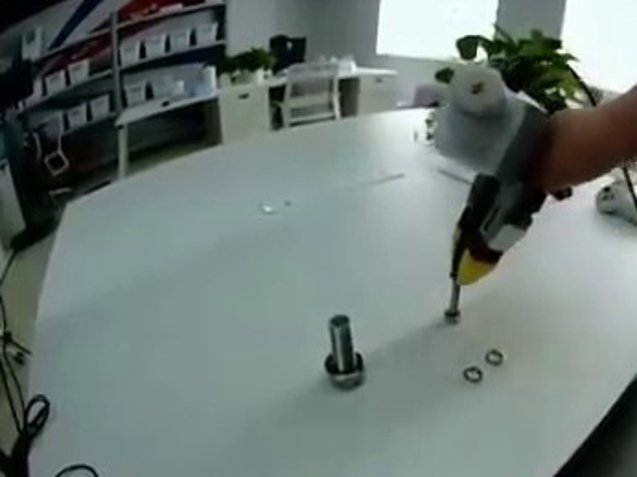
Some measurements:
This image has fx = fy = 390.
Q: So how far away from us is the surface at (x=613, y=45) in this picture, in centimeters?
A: 182.1 cm
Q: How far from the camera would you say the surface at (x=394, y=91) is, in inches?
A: 153.5 in
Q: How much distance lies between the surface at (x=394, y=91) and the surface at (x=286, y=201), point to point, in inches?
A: 141.4 in
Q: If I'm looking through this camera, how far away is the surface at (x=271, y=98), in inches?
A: 143.8 in
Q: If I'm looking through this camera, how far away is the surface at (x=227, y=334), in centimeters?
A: 42.6 cm
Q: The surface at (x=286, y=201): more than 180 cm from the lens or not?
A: No
